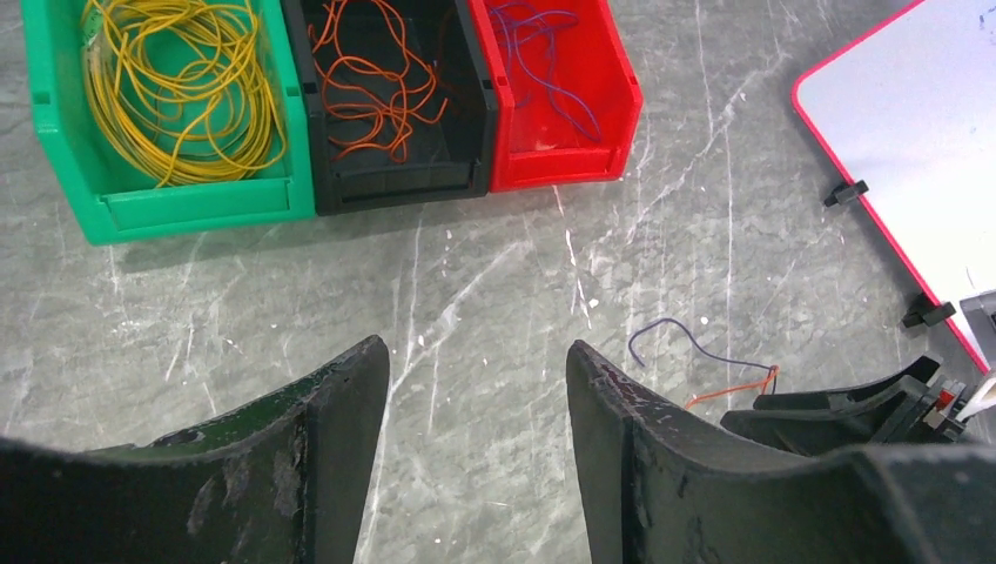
With respect to the fingers, the black plastic bin at (444, 173) is located on the left.
Along the tool axis, the black plastic bin at (444, 173) sits beyond the tool tip by 7.7 inches.
